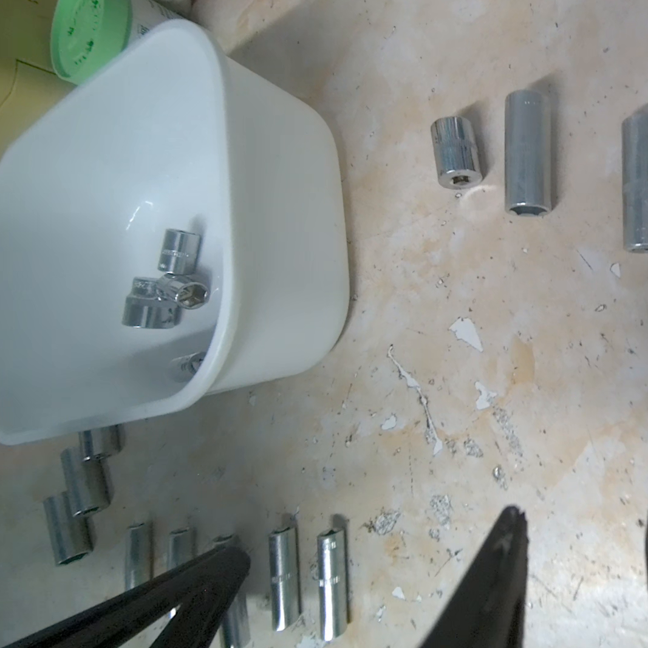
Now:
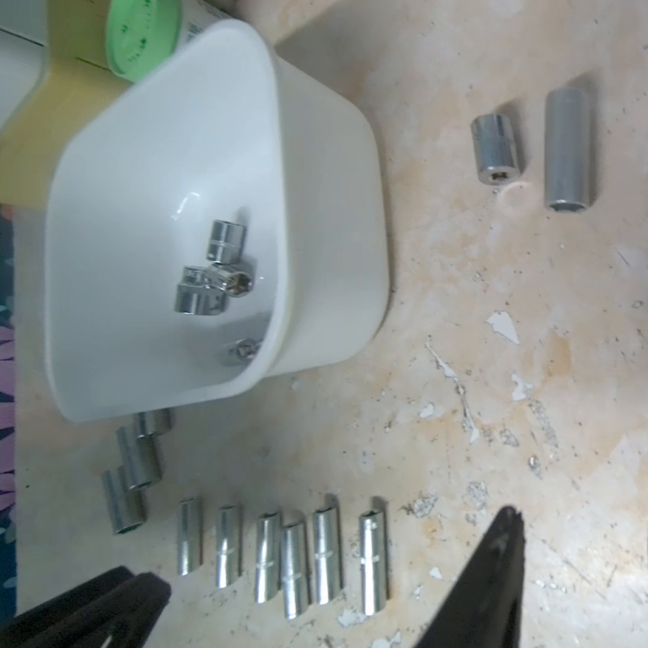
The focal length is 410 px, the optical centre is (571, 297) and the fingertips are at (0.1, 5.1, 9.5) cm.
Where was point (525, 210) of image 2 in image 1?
[488, 214]
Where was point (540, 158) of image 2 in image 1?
[501, 161]
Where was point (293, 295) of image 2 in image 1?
[239, 305]
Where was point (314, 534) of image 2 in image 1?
[271, 556]
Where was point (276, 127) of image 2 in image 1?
[222, 131]
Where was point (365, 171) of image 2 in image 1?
[323, 176]
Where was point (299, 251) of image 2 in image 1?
[245, 260]
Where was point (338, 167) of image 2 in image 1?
[292, 172]
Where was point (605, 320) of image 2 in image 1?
[568, 325]
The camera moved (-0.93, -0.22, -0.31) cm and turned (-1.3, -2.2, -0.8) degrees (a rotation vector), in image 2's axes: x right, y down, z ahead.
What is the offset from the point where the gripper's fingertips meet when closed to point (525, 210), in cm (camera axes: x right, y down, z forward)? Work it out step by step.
Same point in image 1: (488, 214)
Lens distortion: small
With the camera's turn undone = (488, 214) rotated by (1.3, 2.2, 0.8) degrees = (505, 204)
Shift in x = 505 − 525 = -20 px
Pixels from centre = 505 − 571 = -66 px
Depth = (focal length × move right − pixels from centre × move ahead) ÷ shift = (410 × (-0.93) − (-66) × (-0.31)) ÷ (-20) = (-381.3 − 20.46) ÷ (-20) = -401.76 ÷ (-20) = 20.1 cm
Right of the camera ≈ -2.2 cm
Down from the camera ≈ -4.0 cm
From the fingertips = (right, down, depth) − fingertips = (-2.2, -4.0, 20.1) − (0.1, 5.1, 9.5) = (-2.3, -9.1, 10.6) cm
Between the fingers? no
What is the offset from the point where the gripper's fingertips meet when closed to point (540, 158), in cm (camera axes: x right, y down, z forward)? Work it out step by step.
Same point in image 1: (501, 161)
Lens distortion: small
With the camera's turn undone = (501, 161) rotated by (1.3, 2.2, 0.8) degrees = (519, 151)
Shift in x = 519 − 540 = -21 px
Pixels from centre = 519 − 571 = -52 px
Depth = (focal length × move right − pixels from centre × move ahead) ÷ shift = (410 × (-0.93) − (-52) × (-0.31)) ÷ (-21) = (-381.3 − 16.12) ÷ (-21) = -397.42 ÷ (-21) = 18.9 cm
Right of the camera ≈ -1.4 cm
Down from the camera ≈ -6.0 cm
From the fingertips = (right, down, depth) − fingertips = (-1.4, -6.0, 18.9) − (0.1, 5.1, 9.5) = (-1.5, -11.1, 9.4) cm
Between the fingers? no
